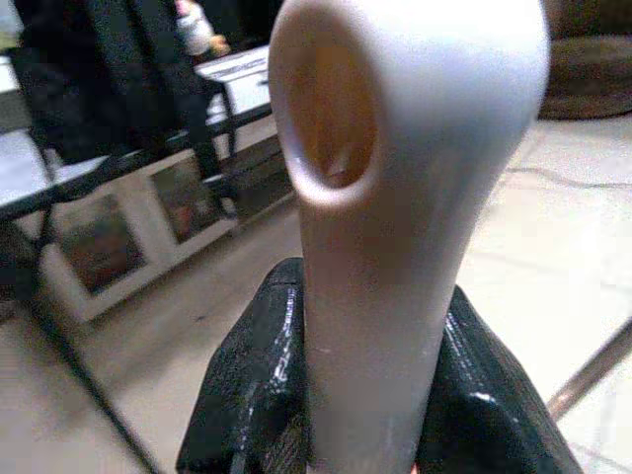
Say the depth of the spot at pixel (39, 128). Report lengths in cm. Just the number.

55.7

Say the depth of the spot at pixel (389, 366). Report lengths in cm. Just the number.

5.6

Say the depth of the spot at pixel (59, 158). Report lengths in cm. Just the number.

57.8

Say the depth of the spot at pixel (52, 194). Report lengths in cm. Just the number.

54.0

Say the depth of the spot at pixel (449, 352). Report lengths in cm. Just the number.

6.1

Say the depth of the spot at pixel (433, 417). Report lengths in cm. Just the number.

6.2

